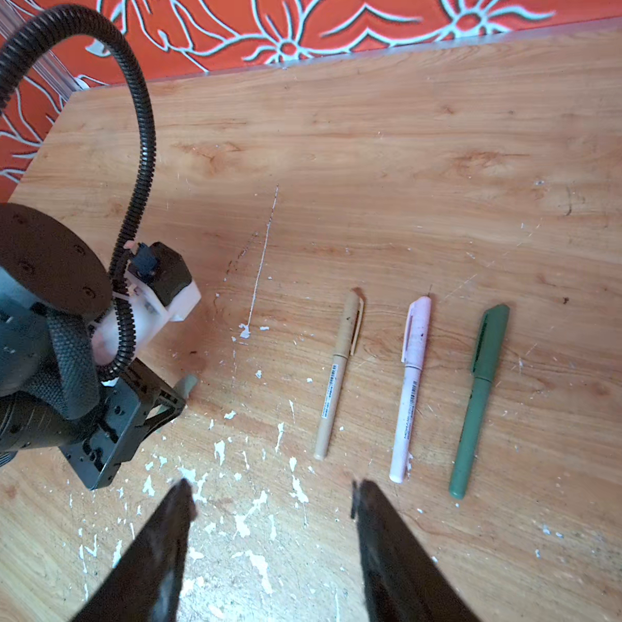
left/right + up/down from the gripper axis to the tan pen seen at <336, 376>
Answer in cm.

Right: 5.6 cm / down: 10.0 cm

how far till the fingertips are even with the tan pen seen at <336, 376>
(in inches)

About 6.9 in

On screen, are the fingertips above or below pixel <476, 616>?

Above

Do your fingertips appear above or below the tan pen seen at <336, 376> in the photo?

Below

